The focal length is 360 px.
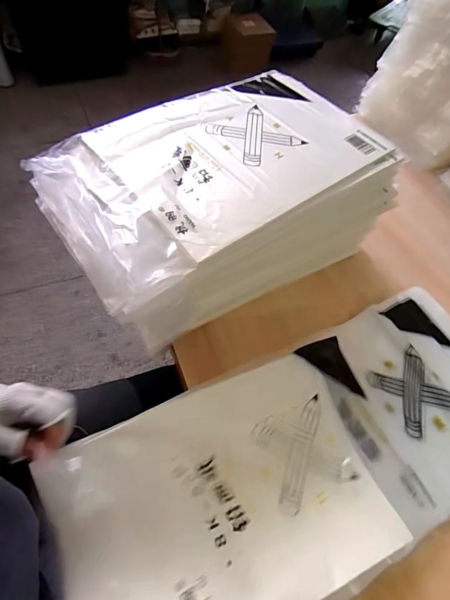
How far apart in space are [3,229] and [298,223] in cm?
153.7

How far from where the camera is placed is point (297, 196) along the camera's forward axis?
0.464 m

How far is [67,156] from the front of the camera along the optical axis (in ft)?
1.534

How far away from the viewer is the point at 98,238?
1.277 ft

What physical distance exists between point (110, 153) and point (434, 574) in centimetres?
65.2

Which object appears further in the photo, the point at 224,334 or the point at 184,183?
the point at 224,334

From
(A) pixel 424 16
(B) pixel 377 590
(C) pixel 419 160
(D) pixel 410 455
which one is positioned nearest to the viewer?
(B) pixel 377 590

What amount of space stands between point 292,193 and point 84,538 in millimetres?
462

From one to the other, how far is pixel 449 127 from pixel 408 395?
1.994ft

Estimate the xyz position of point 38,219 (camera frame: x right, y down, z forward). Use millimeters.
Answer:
(-833, -358, 1625)

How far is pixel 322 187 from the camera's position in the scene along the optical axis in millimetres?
481

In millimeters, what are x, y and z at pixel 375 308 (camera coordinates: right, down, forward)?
(252, 14, 609)

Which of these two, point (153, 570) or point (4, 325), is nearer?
point (153, 570)

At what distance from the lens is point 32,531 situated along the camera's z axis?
0.306 m

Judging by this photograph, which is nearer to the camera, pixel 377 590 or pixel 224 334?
pixel 377 590

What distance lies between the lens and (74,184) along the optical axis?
1.335 feet

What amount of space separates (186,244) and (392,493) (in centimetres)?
40.8

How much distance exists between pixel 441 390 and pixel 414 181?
0.495 m

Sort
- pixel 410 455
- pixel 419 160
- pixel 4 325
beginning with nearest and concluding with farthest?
pixel 410 455 → pixel 419 160 → pixel 4 325

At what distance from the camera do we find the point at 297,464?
0.449 m

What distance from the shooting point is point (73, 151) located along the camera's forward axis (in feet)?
1.563

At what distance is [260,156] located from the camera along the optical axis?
1.639ft

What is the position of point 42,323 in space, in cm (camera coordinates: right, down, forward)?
(-71.7, 9.3, 142.9)
